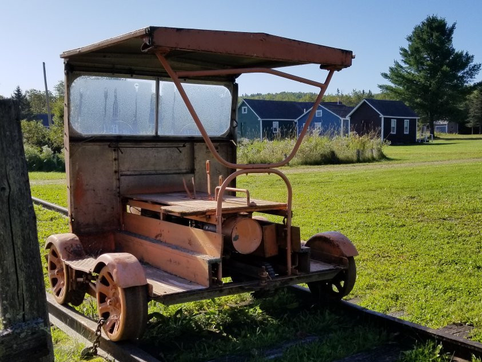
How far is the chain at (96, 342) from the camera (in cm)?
468.4
